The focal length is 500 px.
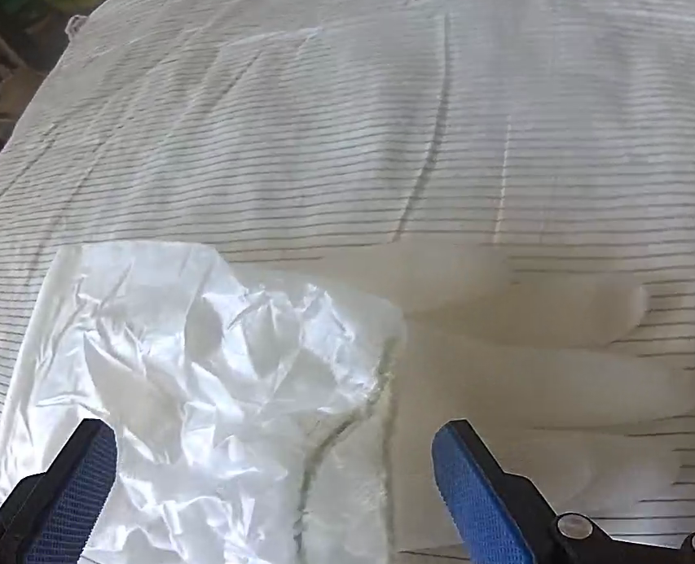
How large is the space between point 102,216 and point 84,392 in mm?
109

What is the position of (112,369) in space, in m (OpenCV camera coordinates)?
(-0.083, 0.032, 0.164)

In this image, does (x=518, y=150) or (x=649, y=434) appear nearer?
(x=649, y=434)

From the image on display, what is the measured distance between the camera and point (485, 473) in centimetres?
9.2

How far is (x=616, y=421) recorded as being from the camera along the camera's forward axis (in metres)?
0.119

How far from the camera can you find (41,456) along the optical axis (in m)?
0.165

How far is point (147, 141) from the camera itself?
0.253 meters

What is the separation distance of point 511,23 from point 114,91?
247 millimetres

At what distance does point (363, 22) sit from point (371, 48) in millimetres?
25

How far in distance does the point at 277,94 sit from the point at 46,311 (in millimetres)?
153

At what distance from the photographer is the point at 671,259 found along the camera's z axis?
14.6 centimetres

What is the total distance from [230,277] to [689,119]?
19.2 cm

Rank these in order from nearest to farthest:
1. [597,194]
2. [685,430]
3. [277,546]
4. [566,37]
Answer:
1. [277,546]
2. [685,430]
3. [597,194]
4. [566,37]

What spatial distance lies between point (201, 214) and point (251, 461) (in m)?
0.139

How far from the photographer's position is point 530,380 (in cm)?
13.1

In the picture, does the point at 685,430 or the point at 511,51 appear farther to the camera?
the point at 511,51

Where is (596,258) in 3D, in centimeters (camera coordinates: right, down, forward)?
(8.5, -0.8, 15.6)

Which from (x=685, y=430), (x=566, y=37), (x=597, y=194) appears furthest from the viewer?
(x=566, y=37)

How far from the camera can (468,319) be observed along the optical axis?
0.495ft

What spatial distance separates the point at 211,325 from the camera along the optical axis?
5.55 inches

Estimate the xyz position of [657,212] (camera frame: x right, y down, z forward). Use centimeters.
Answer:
(11.3, -2.5, 15.5)

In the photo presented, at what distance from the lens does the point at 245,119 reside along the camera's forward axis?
23.6 centimetres

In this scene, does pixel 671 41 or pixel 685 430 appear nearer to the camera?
pixel 685 430
